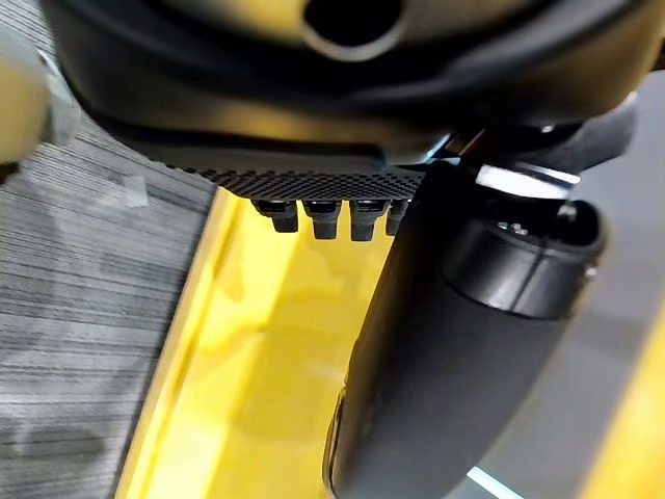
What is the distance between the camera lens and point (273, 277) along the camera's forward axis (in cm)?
40.0

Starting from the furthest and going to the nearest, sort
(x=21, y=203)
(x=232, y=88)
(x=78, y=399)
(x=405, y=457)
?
(x=78, y=399)
(x=21, y=203)
(x=405, y=457)
(x=232, y=88)

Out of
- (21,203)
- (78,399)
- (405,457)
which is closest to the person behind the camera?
(405,457)

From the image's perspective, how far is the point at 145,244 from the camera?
46.7 cm

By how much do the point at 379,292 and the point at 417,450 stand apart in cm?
3.6

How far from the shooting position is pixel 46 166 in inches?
14.89

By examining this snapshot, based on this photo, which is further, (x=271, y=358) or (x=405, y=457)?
(x=271, y=358)

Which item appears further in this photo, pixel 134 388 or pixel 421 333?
pixel 134 388

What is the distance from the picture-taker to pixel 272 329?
419mm

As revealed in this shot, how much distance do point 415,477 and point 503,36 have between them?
84 mm

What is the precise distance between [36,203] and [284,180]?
476 mm

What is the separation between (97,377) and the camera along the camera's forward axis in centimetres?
46.5

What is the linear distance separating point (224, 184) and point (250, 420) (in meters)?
0.439

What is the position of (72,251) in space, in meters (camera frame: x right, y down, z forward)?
(-0.363, -0.013, 0.412)

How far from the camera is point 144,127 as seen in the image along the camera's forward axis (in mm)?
50

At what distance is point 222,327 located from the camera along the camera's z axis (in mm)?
376

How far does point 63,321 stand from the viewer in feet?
1.393

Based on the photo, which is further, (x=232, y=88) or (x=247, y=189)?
(x=247, y=189)

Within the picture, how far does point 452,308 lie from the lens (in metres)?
0.053

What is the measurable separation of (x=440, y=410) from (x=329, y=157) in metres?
0.053

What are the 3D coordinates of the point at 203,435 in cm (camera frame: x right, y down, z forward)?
(-18.3, 21.8, 39.6)

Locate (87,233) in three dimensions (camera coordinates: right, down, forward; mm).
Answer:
(-347, -37, 418)

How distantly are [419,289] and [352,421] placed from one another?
1.56 inches
